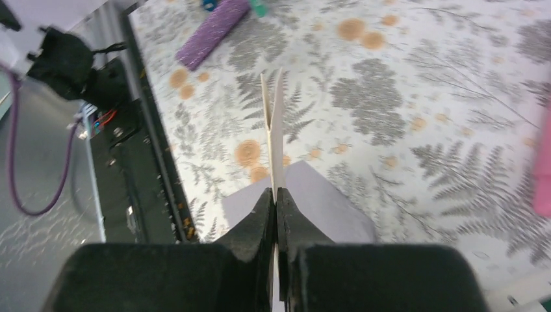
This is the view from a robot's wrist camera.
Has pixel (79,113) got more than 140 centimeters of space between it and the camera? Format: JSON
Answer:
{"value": false}
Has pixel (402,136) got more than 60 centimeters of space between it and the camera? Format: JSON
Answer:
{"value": false}
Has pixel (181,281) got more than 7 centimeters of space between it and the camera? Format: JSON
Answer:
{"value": false}
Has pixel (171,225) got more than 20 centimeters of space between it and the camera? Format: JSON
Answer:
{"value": true}
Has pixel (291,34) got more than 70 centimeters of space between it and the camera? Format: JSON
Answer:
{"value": false}
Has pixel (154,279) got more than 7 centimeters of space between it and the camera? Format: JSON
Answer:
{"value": false}
